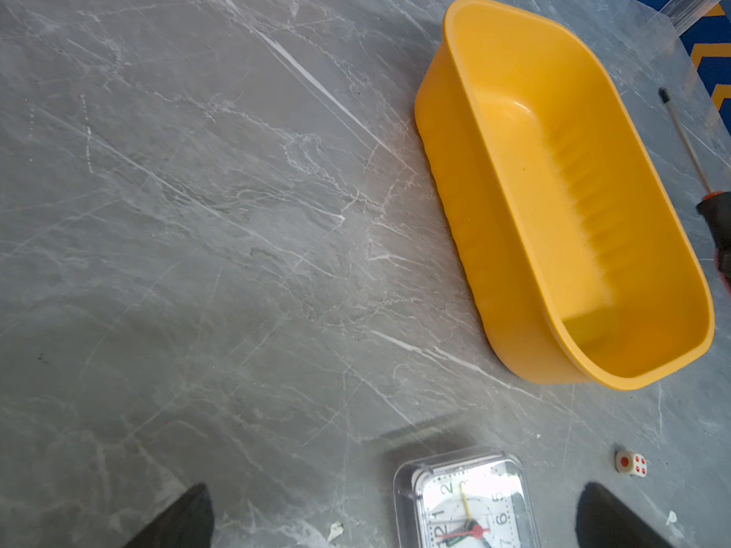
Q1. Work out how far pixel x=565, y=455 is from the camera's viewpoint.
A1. Approximately 22.4 centimetres

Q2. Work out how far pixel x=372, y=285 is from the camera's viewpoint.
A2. Approximately 21.9 centimetres

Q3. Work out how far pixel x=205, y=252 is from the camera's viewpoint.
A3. Approximately 19.4 centimetres

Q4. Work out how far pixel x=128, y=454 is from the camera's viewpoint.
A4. Approximately 15.6 centimetres

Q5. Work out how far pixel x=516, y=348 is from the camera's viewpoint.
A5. Approximately 21.1 centimetres

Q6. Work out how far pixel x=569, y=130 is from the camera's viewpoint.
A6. Approximately 31.9 centimetres

